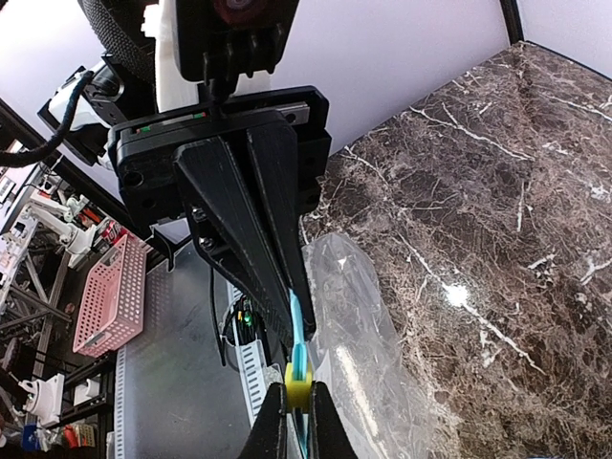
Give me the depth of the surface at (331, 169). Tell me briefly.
63.5 cm.
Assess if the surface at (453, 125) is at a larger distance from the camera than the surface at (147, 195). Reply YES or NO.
YES
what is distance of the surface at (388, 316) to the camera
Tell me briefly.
Approximately 40.3 cm.
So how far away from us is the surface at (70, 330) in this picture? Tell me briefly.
Approximately 245.3 cm.
